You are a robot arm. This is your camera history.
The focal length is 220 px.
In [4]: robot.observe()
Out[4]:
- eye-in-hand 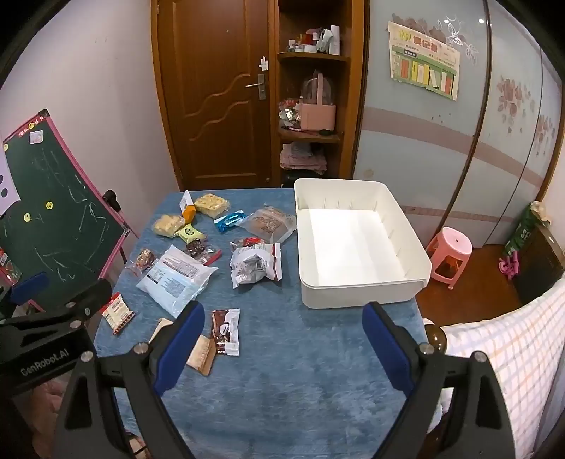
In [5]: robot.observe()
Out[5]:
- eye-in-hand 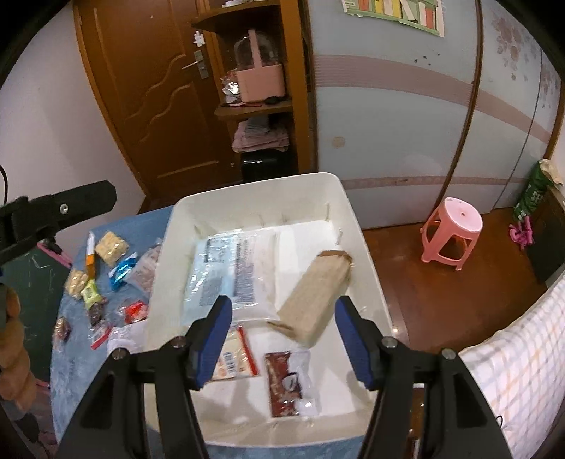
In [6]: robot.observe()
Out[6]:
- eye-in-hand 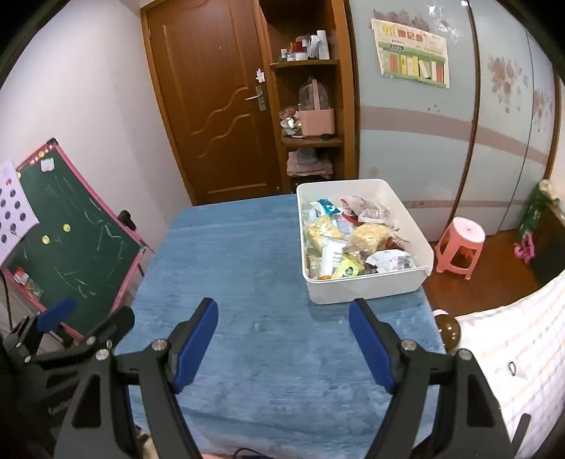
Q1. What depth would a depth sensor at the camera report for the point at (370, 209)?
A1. 0.468 meters

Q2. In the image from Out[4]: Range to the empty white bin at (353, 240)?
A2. 0.489 meters

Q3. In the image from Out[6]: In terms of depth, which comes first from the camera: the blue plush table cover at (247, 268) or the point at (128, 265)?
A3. the blue plush table cover at (247, 268)

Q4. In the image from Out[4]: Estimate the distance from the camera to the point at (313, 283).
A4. 0.402 meters

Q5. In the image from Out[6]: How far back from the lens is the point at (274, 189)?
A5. 1.790 meters

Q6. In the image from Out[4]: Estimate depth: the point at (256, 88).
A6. 1.195 meters

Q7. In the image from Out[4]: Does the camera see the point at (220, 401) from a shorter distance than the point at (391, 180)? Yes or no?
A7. yes

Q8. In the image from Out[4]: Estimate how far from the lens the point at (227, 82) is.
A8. 1.150 meters

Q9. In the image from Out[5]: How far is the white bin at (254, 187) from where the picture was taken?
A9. 0.303 meters

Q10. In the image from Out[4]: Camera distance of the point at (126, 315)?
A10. 0.331 meters

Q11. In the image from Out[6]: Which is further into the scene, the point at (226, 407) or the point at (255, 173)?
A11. the point at (255, 173)

